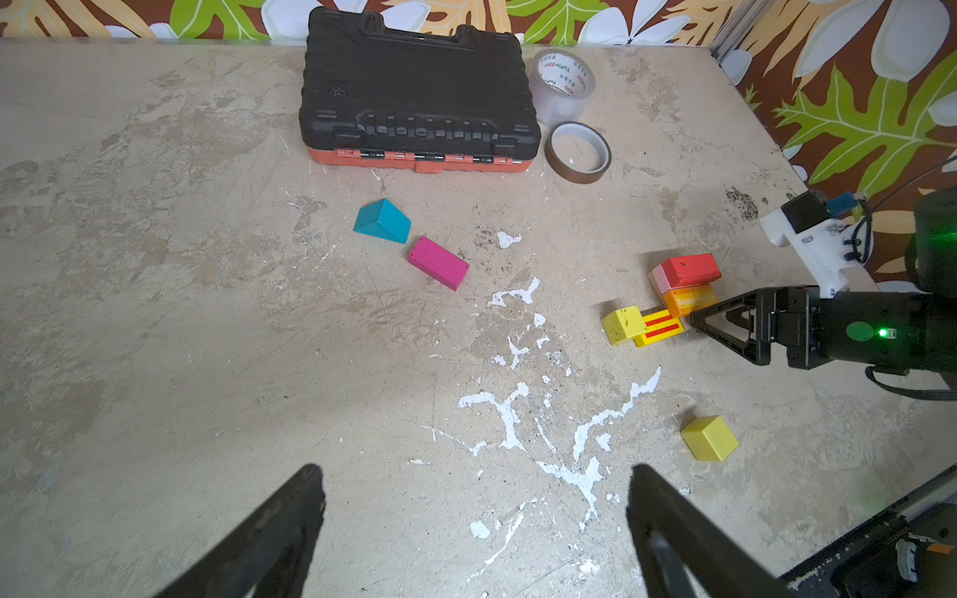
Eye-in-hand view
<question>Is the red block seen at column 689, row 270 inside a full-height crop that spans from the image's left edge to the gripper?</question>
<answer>No.</answer>
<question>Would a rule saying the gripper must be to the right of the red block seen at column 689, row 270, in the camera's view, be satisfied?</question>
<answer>No.</answer>
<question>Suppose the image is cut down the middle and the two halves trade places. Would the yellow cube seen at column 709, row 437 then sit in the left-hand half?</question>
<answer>Yes.</answer>
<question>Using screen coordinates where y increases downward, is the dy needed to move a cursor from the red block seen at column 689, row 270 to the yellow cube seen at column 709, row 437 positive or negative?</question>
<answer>Positive.</answer>
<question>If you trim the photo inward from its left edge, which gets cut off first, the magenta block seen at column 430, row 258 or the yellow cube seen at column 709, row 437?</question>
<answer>The magenta block.</answer>
